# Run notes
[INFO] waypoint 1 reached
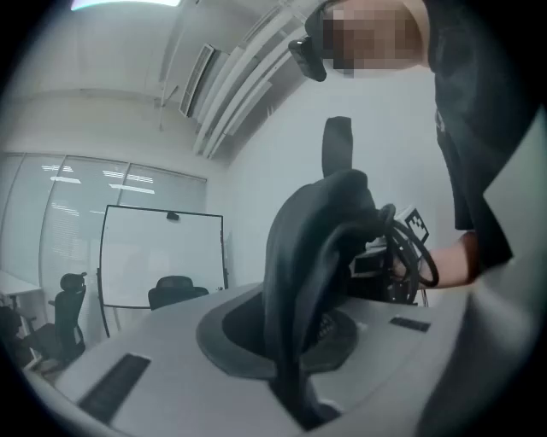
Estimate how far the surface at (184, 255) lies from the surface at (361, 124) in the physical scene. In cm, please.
Just about 174.7 centimetres.
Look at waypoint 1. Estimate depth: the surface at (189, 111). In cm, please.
Approximately 115.3 centimetres.
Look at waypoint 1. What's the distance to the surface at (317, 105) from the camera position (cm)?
84.0 centimetres or so.
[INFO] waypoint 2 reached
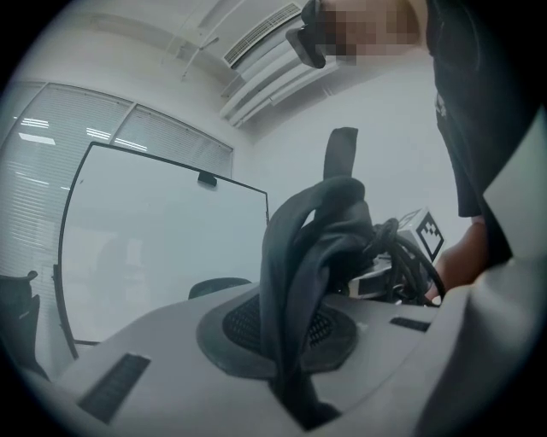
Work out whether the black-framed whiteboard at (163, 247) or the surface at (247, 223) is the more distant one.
I'd go with the surface at (247, 223).
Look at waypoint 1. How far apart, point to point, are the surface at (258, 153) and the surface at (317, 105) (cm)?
Looks like 76.7 centimetres.
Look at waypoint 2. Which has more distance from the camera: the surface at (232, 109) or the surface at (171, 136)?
The surface at (232, 109) is further away.
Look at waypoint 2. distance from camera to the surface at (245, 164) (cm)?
It's about 146.3 centimetres away.
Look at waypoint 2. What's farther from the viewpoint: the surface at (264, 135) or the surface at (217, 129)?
The surface at (264, 135) sits farther back.
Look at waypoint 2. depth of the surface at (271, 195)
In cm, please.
The surface at (271, 195) sits about 132.3 centimetres away.
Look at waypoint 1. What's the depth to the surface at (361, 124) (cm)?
Close to 59.5 centimetres.
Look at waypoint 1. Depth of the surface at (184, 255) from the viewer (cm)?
About 107.5 centimetres.
